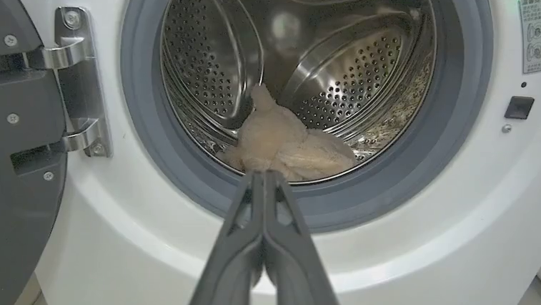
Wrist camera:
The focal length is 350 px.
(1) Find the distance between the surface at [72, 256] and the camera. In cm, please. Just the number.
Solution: 39.9
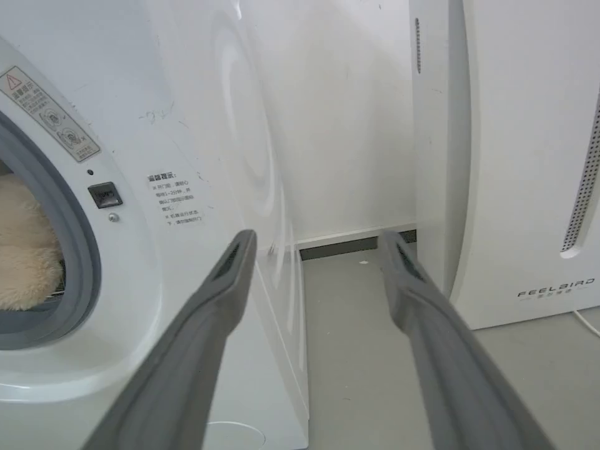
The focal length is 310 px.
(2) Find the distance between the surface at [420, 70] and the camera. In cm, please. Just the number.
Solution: 48.5
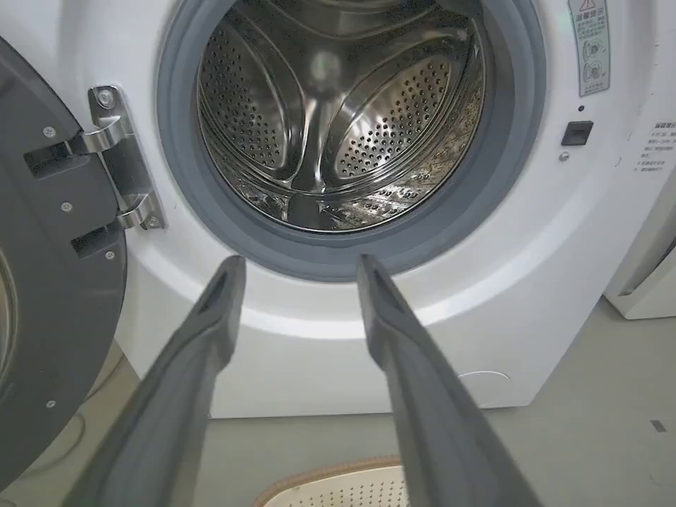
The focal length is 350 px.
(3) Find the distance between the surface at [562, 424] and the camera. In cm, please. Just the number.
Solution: 60.4
